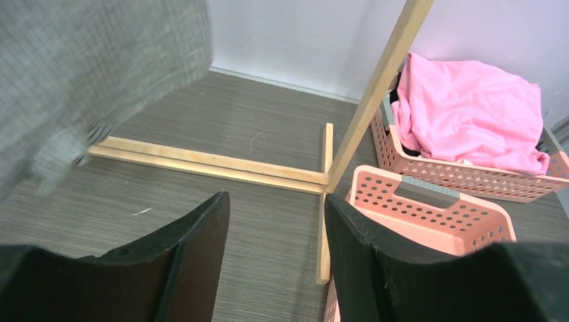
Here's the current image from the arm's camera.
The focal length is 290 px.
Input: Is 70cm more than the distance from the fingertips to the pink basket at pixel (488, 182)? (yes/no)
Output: Yes
